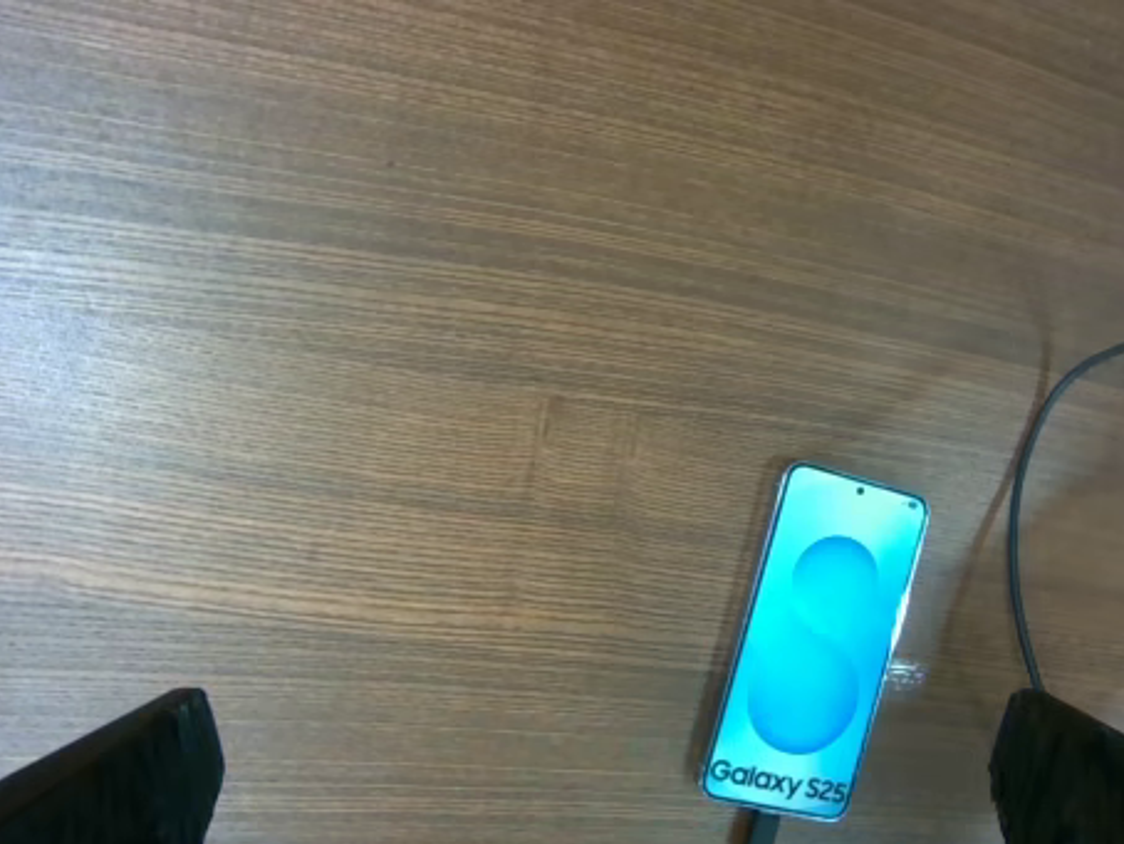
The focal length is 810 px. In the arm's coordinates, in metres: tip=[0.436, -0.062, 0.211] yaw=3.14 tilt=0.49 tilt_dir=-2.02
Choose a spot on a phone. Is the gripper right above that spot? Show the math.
Phone: at (843, 545)
Where the gripper would land: (480, 523)
Offset right in the picture: about 0.151 m
Offset up in the picture: about -0.011 m
Picture right, in the arm's axes = (cos(yaw), sin(yaw)) = (cos(3.14), sin(3.14)) = (-1.000, 0.002)
Picture up, in the arm's axes = (-sin(yaw), cos(yaw)) = (-0.002, -1.000)
Move = offset right * picture right + offset up * picture up = 0.151 * (-1.000, 0.002) + (-0.011) * (-0.002, -1.000) = (-0.151, 0.011) m
New position = tip + move = (0.436, -0.062) + (-0.151, 0.011) = (0.285, -0.051) m
Length of the move = sqrt((-0.151)^2 + 0.011^2) = 0.151 m
Lined up (within 0.02 m)? 0.151 >= 0.02, so no
